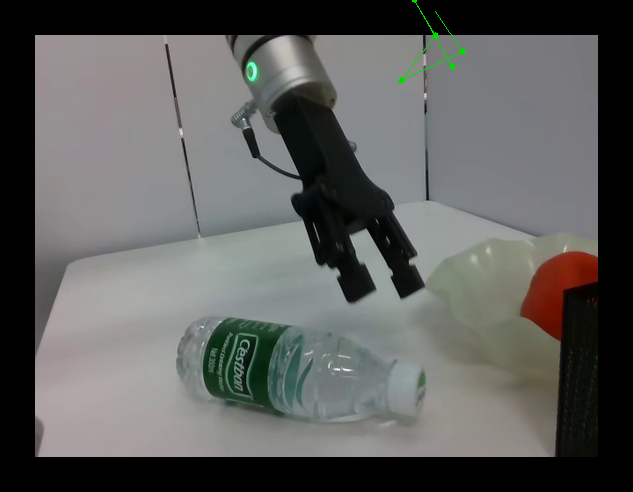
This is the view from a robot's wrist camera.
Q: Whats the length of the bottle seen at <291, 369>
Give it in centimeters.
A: around 18.1 centimetres
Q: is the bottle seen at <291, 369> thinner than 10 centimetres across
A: yes
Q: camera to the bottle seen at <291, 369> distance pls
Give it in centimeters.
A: around 35.4 centimetres
